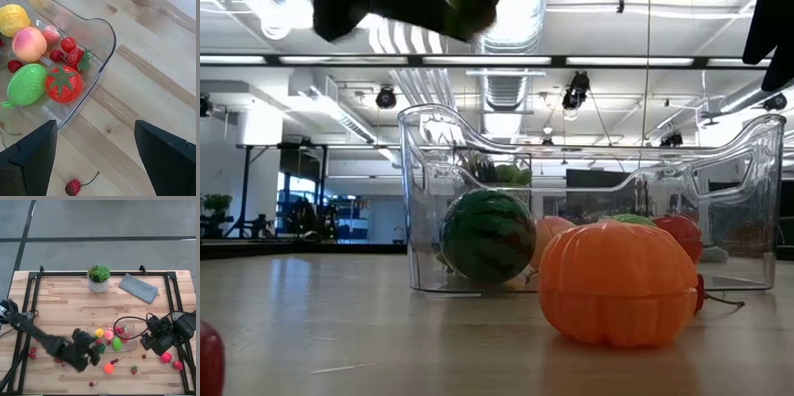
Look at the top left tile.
Q: Could a parallel gripper set to 2 cm close around the green fruit located at <25, 84>? Yes or no?
A: No
Q: At what distance from the camera does the cherry located at <73, 186> appear?
A: About 25.1 cm
